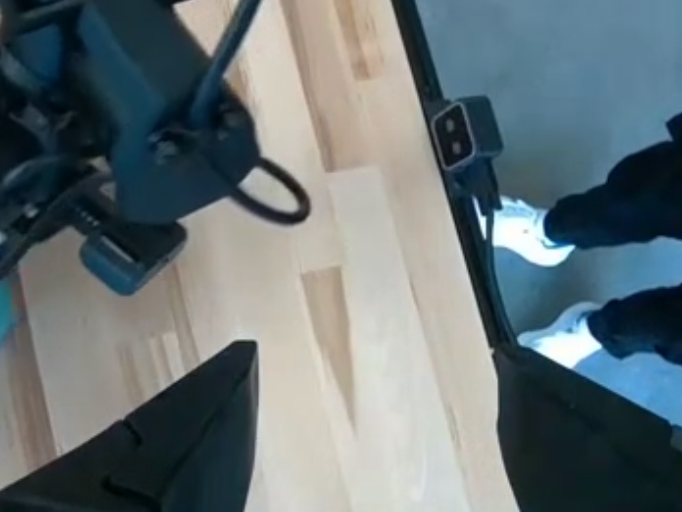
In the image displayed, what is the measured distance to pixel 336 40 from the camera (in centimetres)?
50.8

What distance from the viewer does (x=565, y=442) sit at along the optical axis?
0.081m

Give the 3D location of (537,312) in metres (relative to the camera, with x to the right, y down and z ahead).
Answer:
(0.436, 0.126, 1.415)

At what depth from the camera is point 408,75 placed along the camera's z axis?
0.523 meters

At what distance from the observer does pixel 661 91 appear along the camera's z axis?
5.578ft

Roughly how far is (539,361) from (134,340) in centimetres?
36.5

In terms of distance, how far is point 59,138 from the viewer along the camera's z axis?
252mm

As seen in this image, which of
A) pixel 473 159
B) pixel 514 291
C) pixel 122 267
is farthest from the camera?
pixel 514 291

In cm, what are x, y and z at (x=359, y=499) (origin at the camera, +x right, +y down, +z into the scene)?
(1.3, 17.1, 44.4)

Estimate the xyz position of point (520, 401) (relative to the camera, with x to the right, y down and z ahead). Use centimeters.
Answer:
(2.6, 2.1, 9.4)

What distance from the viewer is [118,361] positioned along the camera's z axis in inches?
16.28

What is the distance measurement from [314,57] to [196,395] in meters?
0.453

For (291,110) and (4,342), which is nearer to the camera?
(4,342)

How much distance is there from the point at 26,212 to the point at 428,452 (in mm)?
323

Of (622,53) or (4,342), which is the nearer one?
(4,342)

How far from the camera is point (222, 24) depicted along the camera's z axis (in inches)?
18.95

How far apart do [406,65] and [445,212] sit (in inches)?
4.97

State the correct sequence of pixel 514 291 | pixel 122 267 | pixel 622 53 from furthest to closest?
pixel 622 53 → pixel 514 291 → pixel 122 267

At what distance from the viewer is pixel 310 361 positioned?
452mm

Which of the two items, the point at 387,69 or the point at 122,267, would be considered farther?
the point at 387,69

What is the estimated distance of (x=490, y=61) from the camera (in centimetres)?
155.7

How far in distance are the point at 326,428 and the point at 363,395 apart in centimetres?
3.6

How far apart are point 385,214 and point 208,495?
16.79 inches
